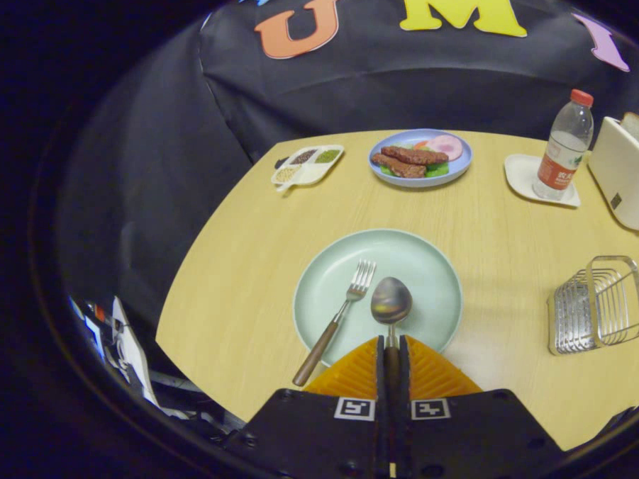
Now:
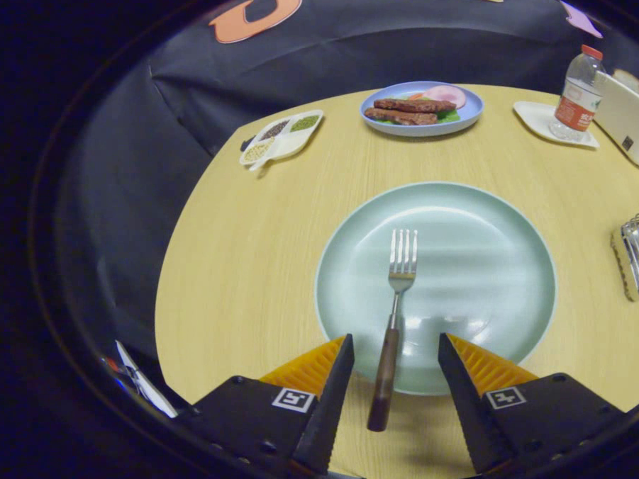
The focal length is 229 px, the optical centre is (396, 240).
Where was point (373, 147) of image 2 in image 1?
[370, 190]
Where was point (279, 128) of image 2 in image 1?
[307, 156]
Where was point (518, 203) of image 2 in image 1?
[464, 254]
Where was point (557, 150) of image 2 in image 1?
[530, 208]
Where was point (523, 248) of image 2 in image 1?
[447, 295]
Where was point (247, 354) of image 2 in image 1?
[240, 325]
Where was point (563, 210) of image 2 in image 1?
[506, 265]
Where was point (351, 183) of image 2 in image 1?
[345, 219]
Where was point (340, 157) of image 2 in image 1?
[344, 195]
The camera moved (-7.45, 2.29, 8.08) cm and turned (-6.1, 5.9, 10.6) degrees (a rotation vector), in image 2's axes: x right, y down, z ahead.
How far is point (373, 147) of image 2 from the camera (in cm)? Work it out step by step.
Same point in image 1: (370, 190)
Lens distortion: too large to triangulate
Estimated depth ≈ 29.9 cm
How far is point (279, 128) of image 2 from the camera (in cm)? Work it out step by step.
Same point in image 1: (307, 156)
Lens distortion: too large to triangulate
Estimated depth ≈ 36.1 cm
